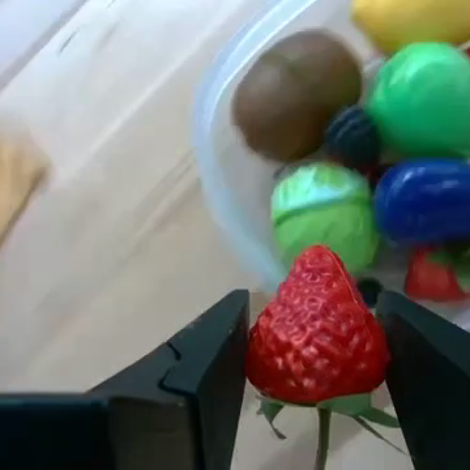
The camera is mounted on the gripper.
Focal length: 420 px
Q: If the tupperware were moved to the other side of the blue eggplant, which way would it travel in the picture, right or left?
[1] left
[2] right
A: 2
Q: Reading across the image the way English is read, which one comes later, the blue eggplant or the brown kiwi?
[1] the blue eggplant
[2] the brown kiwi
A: 1
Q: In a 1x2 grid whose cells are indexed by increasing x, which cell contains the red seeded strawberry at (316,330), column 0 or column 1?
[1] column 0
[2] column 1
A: 2
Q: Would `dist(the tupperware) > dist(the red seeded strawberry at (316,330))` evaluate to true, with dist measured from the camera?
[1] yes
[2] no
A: 1
